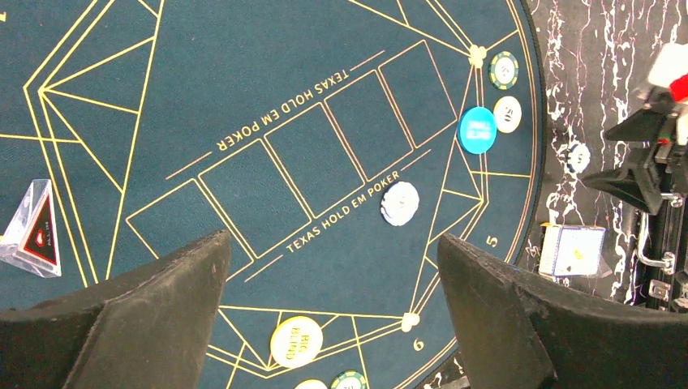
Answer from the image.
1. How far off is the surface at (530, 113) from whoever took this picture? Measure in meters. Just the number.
0.409
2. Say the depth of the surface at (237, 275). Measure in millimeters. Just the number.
307
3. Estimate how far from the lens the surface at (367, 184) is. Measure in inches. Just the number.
13.5
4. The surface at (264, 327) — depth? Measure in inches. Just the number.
12.8
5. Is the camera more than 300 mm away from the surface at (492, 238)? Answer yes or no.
Yes.
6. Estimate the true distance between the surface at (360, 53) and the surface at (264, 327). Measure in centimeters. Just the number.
26.8
